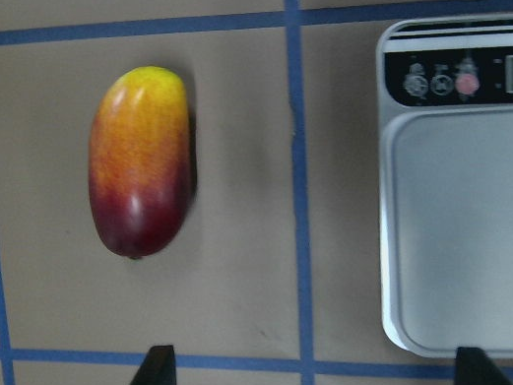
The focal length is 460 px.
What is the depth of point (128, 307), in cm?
36.2
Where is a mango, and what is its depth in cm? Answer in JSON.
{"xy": [139, 168], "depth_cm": 29.5}
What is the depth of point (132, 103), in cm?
29.7
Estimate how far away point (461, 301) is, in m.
0.31
